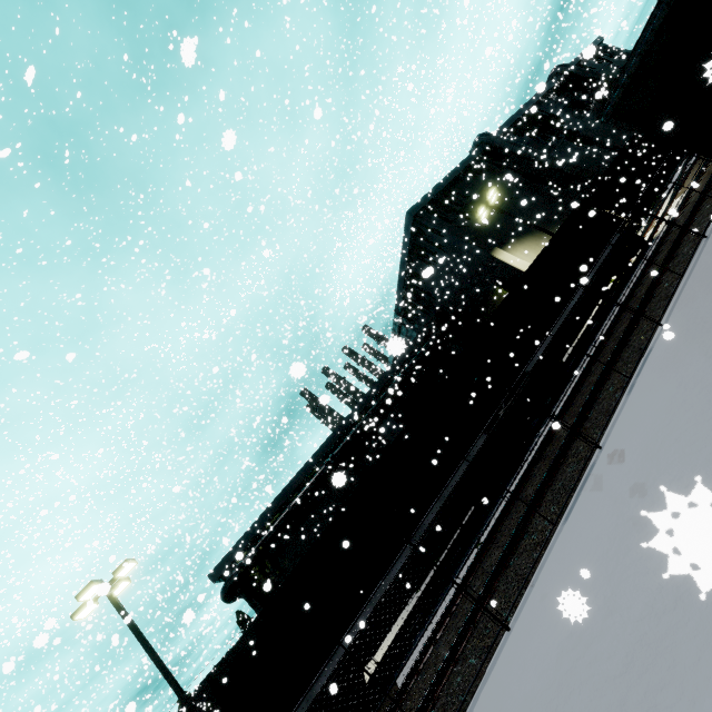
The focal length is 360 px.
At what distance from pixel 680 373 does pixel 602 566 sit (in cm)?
411

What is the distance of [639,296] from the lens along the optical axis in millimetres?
13008

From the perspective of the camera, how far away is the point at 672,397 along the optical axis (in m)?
6.39

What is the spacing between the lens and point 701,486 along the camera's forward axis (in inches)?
20.5

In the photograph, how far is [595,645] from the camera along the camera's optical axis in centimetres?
432

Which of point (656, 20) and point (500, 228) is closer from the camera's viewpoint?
point (656, 20)

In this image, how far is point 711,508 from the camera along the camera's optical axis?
0.52 meters

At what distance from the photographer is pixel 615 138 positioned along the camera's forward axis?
35.9 meters

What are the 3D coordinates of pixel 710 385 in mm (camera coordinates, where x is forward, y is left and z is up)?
(5781, -5754, -479)

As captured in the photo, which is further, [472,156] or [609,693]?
[472,156]

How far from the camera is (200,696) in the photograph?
57312 mm

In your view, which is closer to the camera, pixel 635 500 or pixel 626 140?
pixel 635 500

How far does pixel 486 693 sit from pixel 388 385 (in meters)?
28.1

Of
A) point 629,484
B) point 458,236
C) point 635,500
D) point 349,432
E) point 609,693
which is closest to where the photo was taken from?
point 609,693

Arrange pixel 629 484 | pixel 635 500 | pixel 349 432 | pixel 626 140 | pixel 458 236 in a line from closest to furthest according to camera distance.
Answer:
pixel 635 500, pixel 629 484, pixel 458 236, pixel 349 432, pixel 626 140

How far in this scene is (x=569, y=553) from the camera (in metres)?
6.12

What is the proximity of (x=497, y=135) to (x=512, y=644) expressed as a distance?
38.8 meters

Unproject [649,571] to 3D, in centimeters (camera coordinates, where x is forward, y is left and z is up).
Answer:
(445, -366, -269)

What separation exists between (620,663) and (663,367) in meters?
5.94

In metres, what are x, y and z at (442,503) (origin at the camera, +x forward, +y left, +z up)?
(12.14, -2.94, -5.03)

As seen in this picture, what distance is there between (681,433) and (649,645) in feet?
10.4

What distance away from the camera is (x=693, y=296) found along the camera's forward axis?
9055 mm

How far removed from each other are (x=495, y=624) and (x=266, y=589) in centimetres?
454
